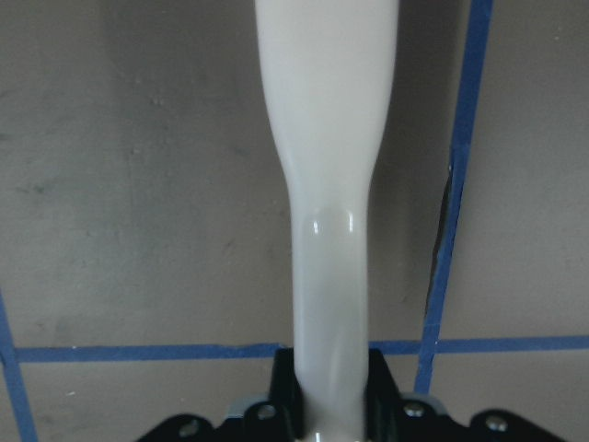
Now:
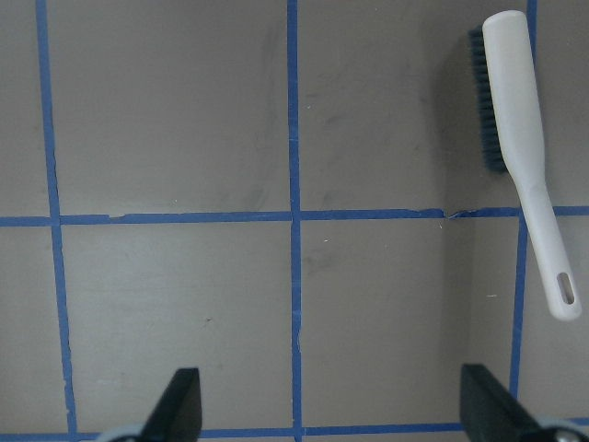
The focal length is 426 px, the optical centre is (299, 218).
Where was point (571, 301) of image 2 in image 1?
out of view
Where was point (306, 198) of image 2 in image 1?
[21, 327]
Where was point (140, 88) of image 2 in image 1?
out of view
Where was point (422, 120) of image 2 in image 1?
[239, 191]
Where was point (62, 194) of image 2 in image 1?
out of view
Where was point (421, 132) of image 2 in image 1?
[236, 213]
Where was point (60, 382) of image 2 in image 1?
out of view
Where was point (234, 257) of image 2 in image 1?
out of view
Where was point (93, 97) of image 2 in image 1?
out of view
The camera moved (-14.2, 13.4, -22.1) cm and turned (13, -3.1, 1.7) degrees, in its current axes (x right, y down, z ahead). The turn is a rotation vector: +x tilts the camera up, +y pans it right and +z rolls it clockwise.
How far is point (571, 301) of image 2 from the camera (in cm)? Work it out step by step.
Same point in image 1: out of view, so can't triangulate
Depth by eye ≈ 36.3 cm
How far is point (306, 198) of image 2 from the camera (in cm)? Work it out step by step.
Same point in image 1: (21, 327)
Lens distortion: small
Corrected for the turn = (21, 327) rotated by (-13, 3.1, -1.7) degrees = (35, 441)
Parallax in x = 35 − 306 = -271 px
Pixels from centre = 35 − 299 = -264 px
Depth = (focal length × move right − pixels from centre × move ahead) / parallax = (426 × (-14.2) − (-264) × (-22.1)) / (-271) = (-6049.2 − 5834.4) / (-271) = -11883.6 / (-271) = 43.9 cm
